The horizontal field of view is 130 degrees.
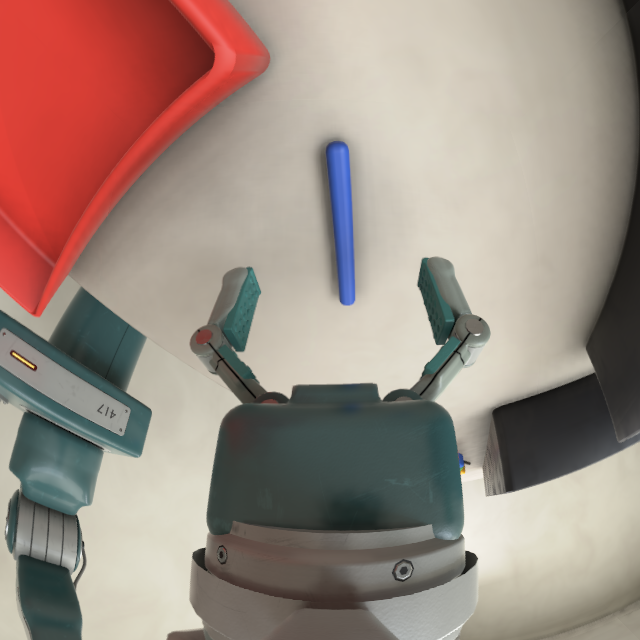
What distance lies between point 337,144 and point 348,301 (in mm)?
93

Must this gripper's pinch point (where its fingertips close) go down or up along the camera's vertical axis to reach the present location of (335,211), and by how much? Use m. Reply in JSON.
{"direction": "up", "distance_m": 0.030}

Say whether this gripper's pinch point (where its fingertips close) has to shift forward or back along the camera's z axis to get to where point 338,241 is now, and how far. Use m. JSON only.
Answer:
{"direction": "forward", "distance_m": 0.018}

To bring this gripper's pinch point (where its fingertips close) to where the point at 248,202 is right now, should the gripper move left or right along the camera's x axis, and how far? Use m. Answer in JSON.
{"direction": "left", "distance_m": 0.043}

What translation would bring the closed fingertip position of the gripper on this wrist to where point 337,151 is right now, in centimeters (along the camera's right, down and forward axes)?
(0.0, -4.8, -1.8)

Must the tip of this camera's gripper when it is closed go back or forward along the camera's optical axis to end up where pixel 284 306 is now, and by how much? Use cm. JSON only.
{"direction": "forward", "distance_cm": 7.2}

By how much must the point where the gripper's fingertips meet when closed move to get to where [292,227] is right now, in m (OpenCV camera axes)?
(-0.022, -0.028, 0.023)

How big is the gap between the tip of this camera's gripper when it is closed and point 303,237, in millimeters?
40

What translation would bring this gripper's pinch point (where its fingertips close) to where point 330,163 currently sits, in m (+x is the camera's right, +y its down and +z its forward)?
(-0.003, -0.045, -0.014)

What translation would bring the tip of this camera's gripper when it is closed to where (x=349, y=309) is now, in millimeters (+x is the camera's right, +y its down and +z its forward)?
(13, 13, 72)

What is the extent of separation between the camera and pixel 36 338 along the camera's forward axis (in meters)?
0.21

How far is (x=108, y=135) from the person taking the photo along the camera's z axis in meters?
0.09

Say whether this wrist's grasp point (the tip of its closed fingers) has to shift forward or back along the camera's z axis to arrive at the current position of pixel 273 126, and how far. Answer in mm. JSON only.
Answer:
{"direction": "back", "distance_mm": 19}

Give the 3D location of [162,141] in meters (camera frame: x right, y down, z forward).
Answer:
(-0.053, -0.061, 0.072)

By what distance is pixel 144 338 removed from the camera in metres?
0.44

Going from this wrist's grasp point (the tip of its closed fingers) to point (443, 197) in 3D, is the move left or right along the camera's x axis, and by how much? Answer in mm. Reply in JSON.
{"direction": "right", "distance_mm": 54}

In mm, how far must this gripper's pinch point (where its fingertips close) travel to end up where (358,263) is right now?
45

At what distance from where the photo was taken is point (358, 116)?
95mm
